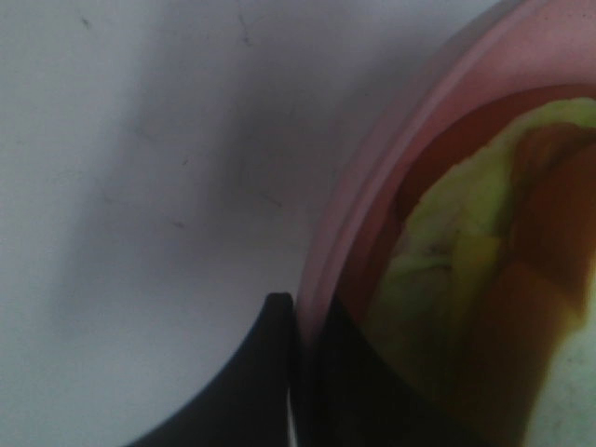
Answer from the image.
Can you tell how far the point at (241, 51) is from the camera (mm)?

194

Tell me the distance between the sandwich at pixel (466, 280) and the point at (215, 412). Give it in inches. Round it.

3

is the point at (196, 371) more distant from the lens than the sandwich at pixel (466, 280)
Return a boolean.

True

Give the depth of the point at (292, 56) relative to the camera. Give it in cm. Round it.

20

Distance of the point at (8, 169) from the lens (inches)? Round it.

7

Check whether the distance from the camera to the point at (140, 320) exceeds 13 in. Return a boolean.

False

